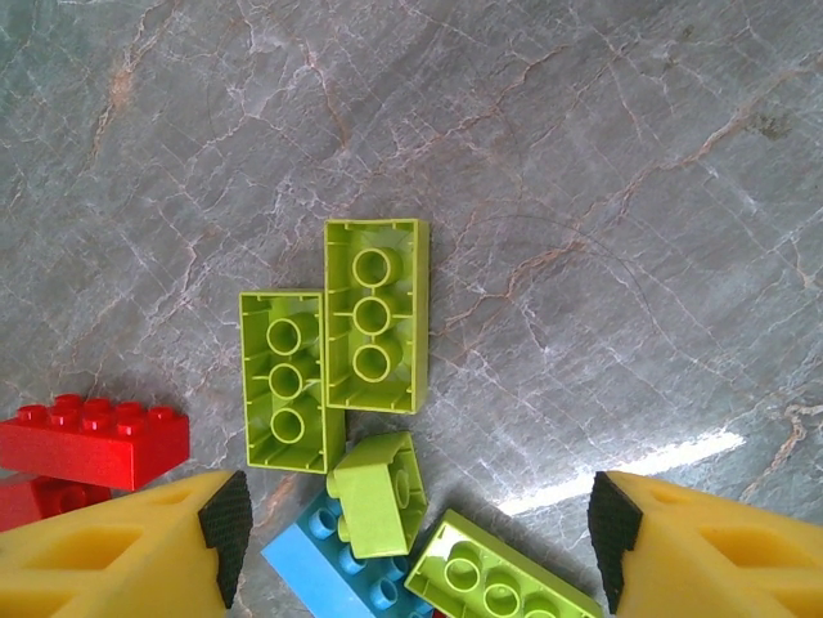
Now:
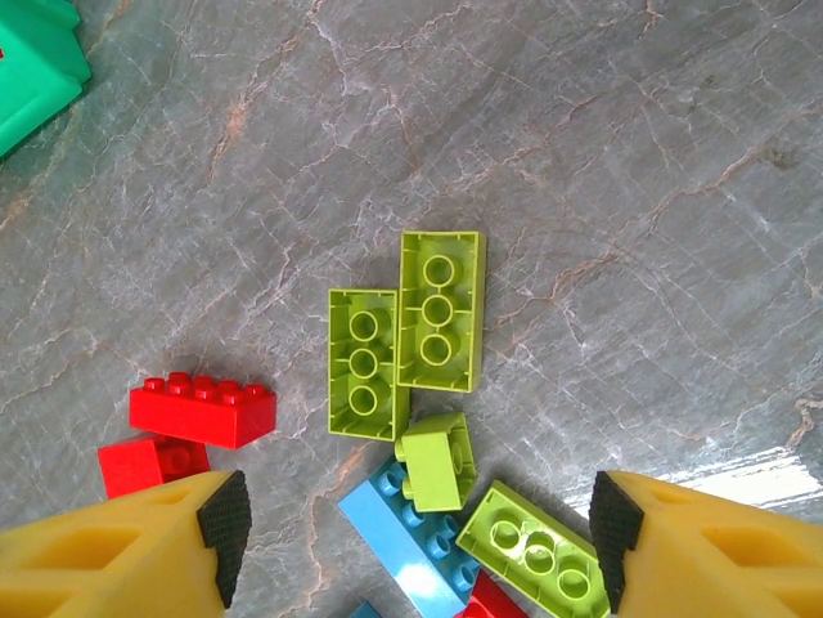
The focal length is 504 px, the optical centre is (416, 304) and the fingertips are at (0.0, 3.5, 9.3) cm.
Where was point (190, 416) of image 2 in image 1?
[77, 452]
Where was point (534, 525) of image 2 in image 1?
[494, 561]
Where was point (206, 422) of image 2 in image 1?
[97, 459]
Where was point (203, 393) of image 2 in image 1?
[93, 423]
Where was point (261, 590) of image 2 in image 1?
out of view
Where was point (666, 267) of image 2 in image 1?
[640, 256]
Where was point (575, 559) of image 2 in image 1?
[542, 596]
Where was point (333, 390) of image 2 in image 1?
[251, 415]
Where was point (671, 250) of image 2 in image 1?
[646, 236]
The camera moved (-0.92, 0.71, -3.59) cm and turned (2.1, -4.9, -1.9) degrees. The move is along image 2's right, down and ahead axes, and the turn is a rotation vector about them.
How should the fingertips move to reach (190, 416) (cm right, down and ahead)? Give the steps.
Match in image 1: (77, 452)
Lens distortion: small
With the camera's turn undone = (77, 452) rotated by (-2.1, 4.9, 1.9) degrees = (128, 454)
Disparity in x = 128 - 190 = -62 px
Pixels from centre = 128 - 416 = -288 px
Depth = (focal length * move right - pixels from centre * move ahead) / disparity = (504 * (-0.92) - (-288) * (-3.59)) / (-62) = (-463.68 - 1033.92) / (-62) = -1497.6 / (-62) = 24.2 cm
Right of the camera = (x - centre x) * depth / focal length = (190 - 416) * 24.2 / 504 = -10.9 cm
Down from the camera = (y - centre y) * depth / focal length = (416 - 304) * 24.2 / 504 = 5.4 cm
From the fingertips = (right, down, depth) - fingertips = (-10.9, 5.4, 24.2) - (0.0, 3.5, 9.3) = (-10.9, 1.9, 14.9) cm
Between the fingers? no
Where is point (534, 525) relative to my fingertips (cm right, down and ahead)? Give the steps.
Match in image 1: (494, 561)
Lens distortion: small
With the camera's turn undone = (494, 561) rotated by (-2.1, 4.9, 1.9) degrees = (532, 593)
Disparity in y = 593 - 525 = 68 px
Pixels from centre = 593 - 304 = 289 px
Depth = (focal length * move down - pixels from centre * move ahead) / disparity = (504 * 0.71 - 289 * (-3.59)) / 68 = (357.84 - (-1037.51)) / 68 = 1395.35 / 68 = 20.5 cm
Right of the camera = (x - centre x) * depth / focal length = (534 - 416) * 20.5 / 504 = 4.8 cm
Down from the camera = (y - centre y) * depth / focal length = (525 - 304) * 20.5 / 504 = 9.0 cm
From the fingertips = (right, down, depth) - fingertips = (4.8, 9.0, 20.5) - (0.0, 3.5, 9.3) = (4.8, 5.5, 11.2) cm
Between the fingers? no
